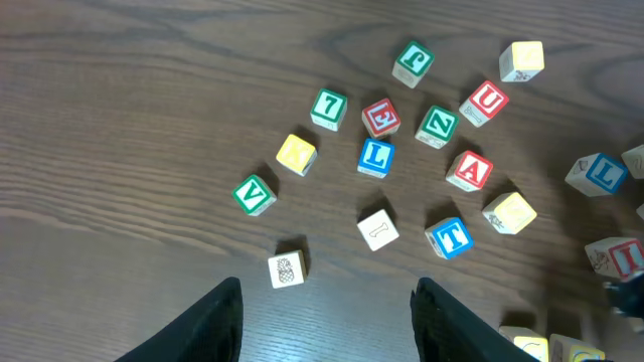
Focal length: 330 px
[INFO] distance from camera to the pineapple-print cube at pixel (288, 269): 313 millimeters
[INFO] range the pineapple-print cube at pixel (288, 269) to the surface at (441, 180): 183 millimeters
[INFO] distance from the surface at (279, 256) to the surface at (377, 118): 168 millimeters
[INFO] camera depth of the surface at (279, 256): 316 millimeters
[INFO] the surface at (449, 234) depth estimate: 309 millimeters
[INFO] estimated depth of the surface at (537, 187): 340 millimeters
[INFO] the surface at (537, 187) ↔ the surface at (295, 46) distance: 306 millimeters
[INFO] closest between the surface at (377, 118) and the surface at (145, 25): the surface at (377, 118)
